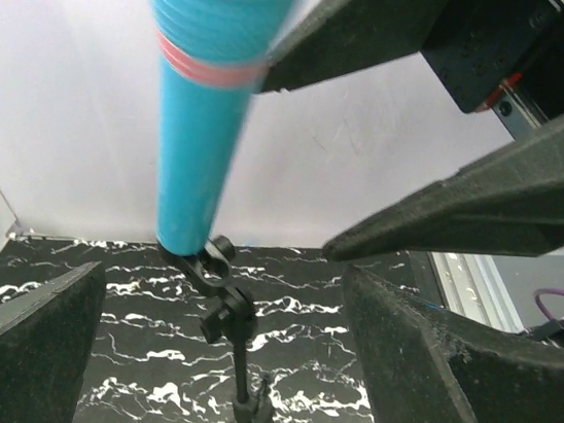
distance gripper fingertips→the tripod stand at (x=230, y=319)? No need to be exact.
approx. 9 cm
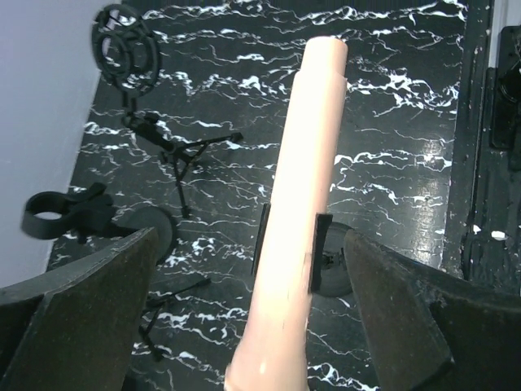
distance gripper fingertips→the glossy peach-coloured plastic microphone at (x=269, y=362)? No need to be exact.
approx. 7 cm
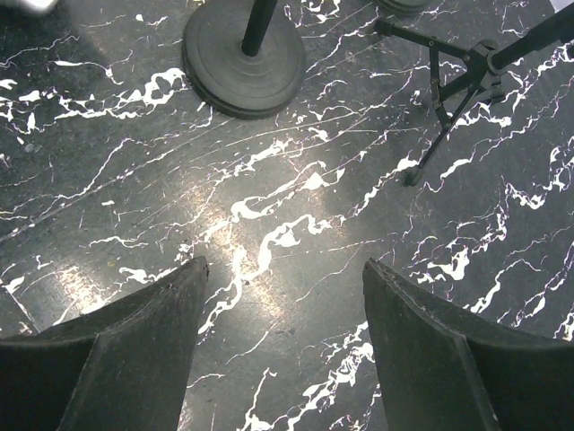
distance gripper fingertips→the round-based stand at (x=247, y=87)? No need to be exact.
approx. 21 cm
